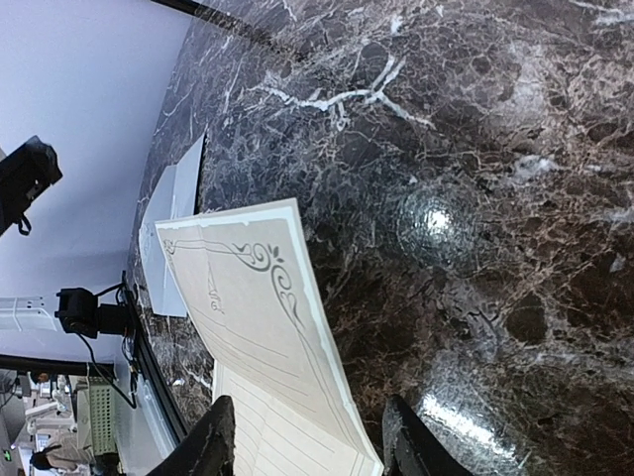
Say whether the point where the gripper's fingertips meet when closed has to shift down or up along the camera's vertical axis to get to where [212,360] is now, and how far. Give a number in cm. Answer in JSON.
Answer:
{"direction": "down", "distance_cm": 5.7}

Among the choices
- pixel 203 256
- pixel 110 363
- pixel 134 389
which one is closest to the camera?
pixel 203 256

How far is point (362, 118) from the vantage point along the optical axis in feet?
0.589

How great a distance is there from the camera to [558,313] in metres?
0.090

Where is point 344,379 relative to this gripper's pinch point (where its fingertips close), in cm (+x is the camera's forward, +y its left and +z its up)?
(2.2, -1.3, 0.1)

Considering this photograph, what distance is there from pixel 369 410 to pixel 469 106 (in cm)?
14.5

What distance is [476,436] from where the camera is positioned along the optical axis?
10.3 cm

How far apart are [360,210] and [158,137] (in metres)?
0.627

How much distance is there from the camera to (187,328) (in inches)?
13.53

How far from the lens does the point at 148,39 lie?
0.699 meters

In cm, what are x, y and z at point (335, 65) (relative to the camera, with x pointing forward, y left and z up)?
(20.6, -1.8, 11.5)

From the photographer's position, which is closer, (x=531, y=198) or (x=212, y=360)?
(x=531, y=198)

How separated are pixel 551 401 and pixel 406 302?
0.241 ft

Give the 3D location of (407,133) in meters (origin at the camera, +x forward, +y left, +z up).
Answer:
(0.153, -0.048, 0.051)

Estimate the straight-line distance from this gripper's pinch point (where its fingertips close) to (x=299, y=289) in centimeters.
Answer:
3.9

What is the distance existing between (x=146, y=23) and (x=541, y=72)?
3.003ft

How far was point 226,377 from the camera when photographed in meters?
0.257

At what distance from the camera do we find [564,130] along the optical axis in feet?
0.309

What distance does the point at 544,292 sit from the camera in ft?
0.313

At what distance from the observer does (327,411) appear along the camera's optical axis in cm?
13.9

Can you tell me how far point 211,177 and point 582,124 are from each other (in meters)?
0.330

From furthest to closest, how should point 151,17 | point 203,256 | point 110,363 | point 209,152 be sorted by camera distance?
1. point 110,363
2. point 151,17
3. point 209,152
4. point 203,256

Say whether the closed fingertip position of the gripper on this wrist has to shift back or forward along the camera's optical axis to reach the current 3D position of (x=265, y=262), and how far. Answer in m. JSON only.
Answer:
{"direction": "forward", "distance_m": 0.029}

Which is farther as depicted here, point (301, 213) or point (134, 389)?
point (134, 389)

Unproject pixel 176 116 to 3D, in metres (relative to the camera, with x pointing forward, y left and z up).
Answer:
(0.549, 0.233, 0.218)

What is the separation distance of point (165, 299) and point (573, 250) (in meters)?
0.430
